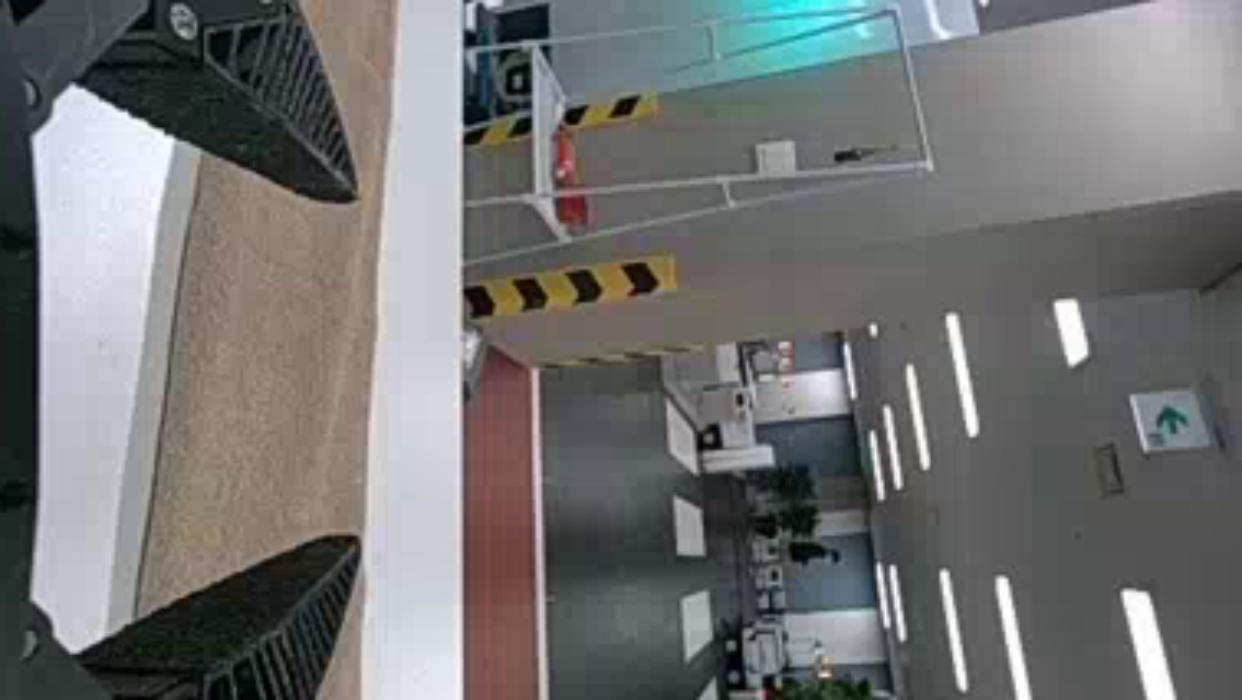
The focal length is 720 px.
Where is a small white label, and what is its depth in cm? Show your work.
Position in the image: (1168, 412)
Endpoints: (1137, 424), (1205, 418)
Span in the image = √((1205 − 1137)² + (424 − 418)²) = 68 px
Physical span ≈ 24.1 cm
Distance from the camera = focal length × physical span / span in the image = 720 × 24.1 / 68 = 255.2 cm
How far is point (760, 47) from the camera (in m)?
2.372
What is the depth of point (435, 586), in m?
0.561
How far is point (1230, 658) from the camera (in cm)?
279.8
